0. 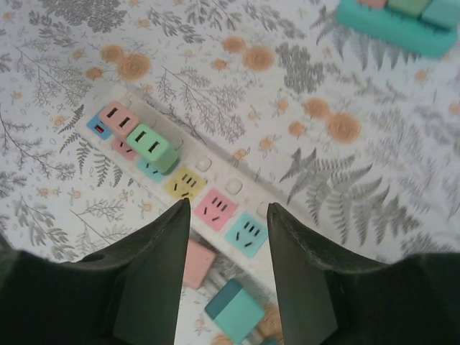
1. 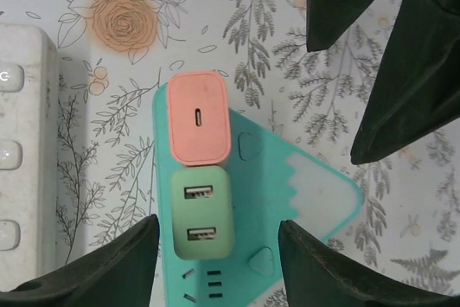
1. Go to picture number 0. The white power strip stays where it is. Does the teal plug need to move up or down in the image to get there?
up
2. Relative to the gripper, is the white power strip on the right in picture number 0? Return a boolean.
true
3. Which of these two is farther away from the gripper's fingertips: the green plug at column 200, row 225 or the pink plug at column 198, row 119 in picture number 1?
the pink plug
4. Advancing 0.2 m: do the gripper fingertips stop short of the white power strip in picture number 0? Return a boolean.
false
